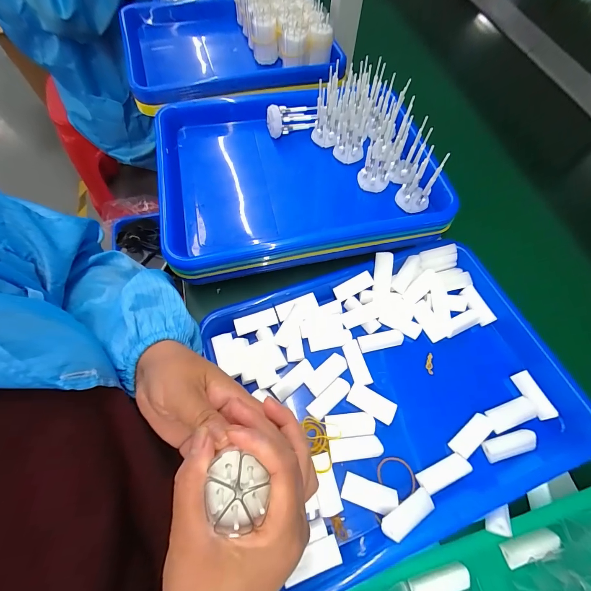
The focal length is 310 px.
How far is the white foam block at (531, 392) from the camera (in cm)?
30.8
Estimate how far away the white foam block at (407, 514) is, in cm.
25.2
